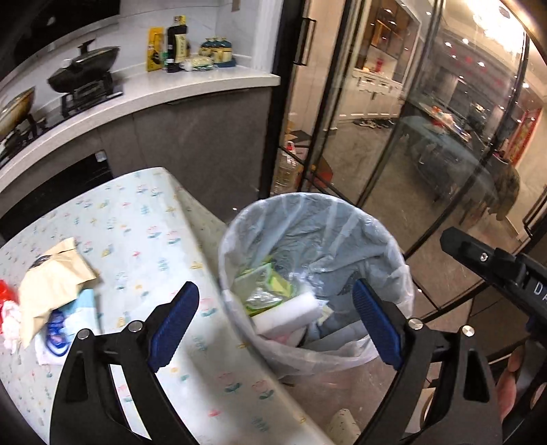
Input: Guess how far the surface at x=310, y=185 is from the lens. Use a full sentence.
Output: The distance between the lens and the surface at x=310, y=185 is 33.9 inches.
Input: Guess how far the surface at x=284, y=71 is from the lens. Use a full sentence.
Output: The distance between the lens and the surface at x=284, y=71 is 26.2 inches.
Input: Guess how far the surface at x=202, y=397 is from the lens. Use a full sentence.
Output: The distance between the lens and the surface at x=202, y=397 is 5.2 inches.
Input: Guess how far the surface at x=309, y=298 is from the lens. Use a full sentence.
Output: The distance between the lens and the surface at x=309, y=298 is 11.1 inches.
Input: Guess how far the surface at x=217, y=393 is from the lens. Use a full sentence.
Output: The distance between the lens and the surface at x=217, y=393 is 5.4 inches.
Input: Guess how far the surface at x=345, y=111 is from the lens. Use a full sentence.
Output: The distance between the lens and the surface at x=345, y=111 is 23.5 inches.
